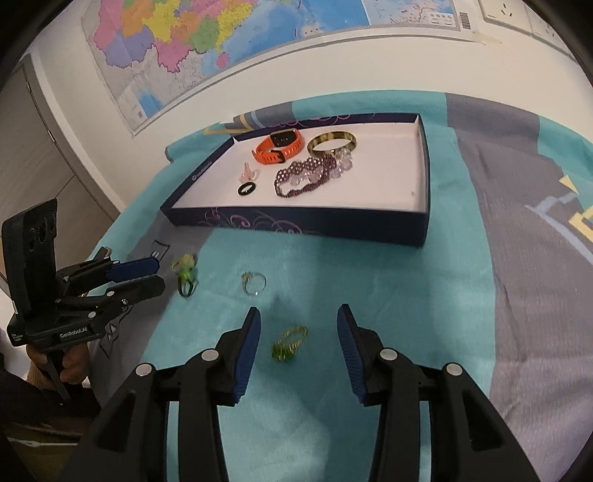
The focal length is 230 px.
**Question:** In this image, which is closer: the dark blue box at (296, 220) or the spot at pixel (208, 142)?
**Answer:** dark blue box at (296, 220)

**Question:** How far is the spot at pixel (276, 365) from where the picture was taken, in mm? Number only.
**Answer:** 125

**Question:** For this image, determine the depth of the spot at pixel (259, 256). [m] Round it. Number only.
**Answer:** 0.18

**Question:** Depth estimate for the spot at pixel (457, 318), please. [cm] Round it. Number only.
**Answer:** 10

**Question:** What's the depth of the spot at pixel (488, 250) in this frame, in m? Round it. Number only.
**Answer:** 0.12

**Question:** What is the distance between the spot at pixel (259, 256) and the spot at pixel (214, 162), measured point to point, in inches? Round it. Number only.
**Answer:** 9

